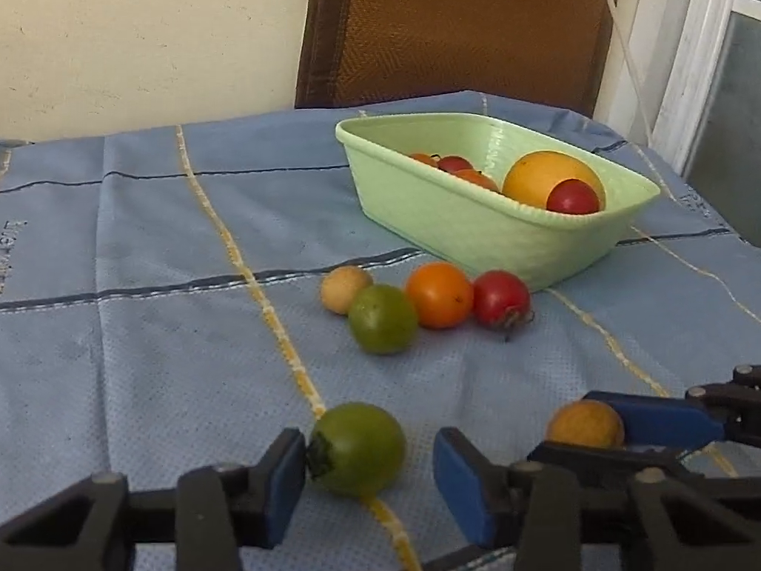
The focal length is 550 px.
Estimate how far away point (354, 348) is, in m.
0.225
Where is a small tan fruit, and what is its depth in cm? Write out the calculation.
Location: (343, 289)
Edges: (325, 309), (357, 266)
Span in the image = sqrt((357 - 325)^2 + (309 - 266)^2) = 54 px
Actual span ≈ 2.3 cm
Depth = focal length * actual span / span in the image = 550 * 2.3 / 54 = 23.4 cm
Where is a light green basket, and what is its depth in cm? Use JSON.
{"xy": [482, 241], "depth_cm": 27.5}
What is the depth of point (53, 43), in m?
0.356
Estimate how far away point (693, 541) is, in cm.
7.7
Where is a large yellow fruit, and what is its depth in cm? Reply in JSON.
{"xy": [550, 178], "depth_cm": 28.7}
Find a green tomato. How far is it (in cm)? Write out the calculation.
Location: (357, 448)
Edges: (346, 498), (368, 403)
Span in the image = sqrt((368 - 346)^2 + (498 - 403)^2) = 98 px
Actual span ≈ 2.8 cm
Depth = focal length * actual span / span in the image = 550 * 2.8 / 98 = 15.7 cm
